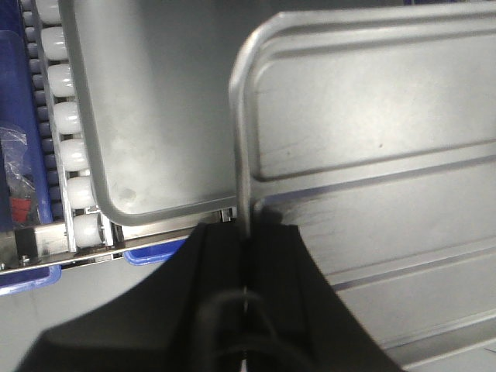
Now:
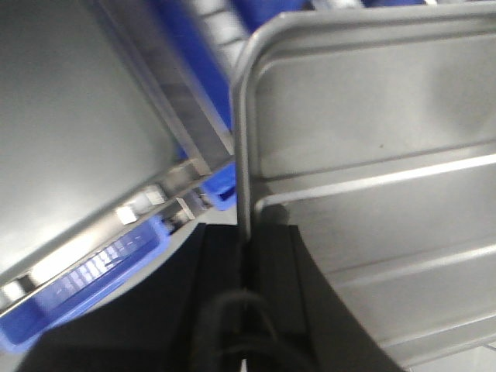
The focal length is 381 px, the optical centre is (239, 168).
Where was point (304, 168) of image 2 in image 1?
[303, 167]
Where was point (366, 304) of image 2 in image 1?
[367, 303]
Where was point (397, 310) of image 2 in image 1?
[398, 309]
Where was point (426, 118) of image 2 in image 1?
[426, 117]
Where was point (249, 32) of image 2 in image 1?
[248, 33]
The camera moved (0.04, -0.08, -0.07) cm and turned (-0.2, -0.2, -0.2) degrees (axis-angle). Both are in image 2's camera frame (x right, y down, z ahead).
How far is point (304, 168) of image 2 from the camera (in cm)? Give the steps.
Match in image 1: (303, 167)
Lens distortion: small
With the camera's turn undone = (303, 167) rotated by (0.2, 0.2, 0.2) degrees = (304, 166)
Shift in y = 166 - 168 = -2 px, too small to triangulate
Depth by eye ≈ 13.1 cm
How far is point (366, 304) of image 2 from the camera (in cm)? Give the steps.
Match in image 1: (367, 303)
Lens distortion: small
With the camera's turn undone = (367, 303) rotated by (0.2, 0.2, 0.2) degrees = (368, 302)
Shift in x = 368 - 366 = 2 px, too small to triangulate
Depth by eye ≈ 15.7 cm
